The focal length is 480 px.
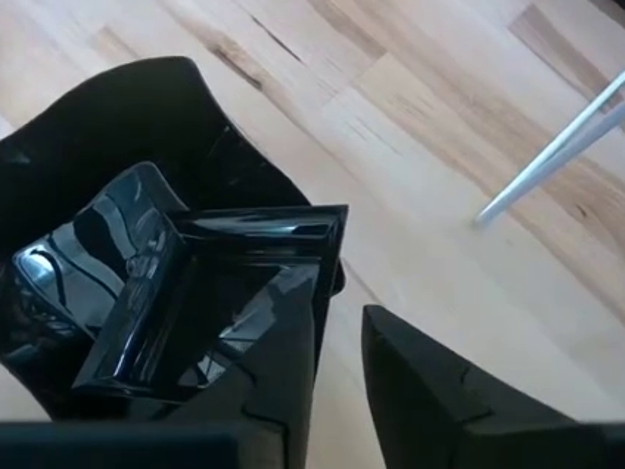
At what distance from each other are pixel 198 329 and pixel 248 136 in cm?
8.7

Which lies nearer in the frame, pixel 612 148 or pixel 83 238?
pixel 83 238

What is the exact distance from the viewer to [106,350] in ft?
0.384

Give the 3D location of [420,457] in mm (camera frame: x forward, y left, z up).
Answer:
(71, -16, -33)

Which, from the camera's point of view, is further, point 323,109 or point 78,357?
point 323,109

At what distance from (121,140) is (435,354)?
116 millimetres

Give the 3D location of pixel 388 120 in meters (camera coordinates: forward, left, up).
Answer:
(0.195, -0.030, 0.046)

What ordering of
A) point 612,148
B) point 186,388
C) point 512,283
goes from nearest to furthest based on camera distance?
point 186,388 → point 512,283 → point 612,148

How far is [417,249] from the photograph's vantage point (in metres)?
0.182

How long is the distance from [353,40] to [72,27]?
0.375 ft

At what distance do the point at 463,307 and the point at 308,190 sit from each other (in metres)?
0.072

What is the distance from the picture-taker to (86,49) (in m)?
0.188

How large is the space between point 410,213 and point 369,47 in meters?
0.073

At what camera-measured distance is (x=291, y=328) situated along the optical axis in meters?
0.091

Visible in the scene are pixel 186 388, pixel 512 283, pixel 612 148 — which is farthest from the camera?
pixel 612 148

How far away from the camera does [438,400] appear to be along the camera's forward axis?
0.065 m

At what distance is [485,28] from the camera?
21.3 cm

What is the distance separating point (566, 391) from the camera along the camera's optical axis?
175 millimetres

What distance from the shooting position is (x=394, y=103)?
19.7 cm

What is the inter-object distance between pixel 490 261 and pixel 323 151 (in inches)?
2.99

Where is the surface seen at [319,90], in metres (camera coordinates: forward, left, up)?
(0.195, -0.003, 0.058)

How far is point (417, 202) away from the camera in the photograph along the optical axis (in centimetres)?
18.7

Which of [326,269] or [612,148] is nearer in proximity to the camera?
[326,269]
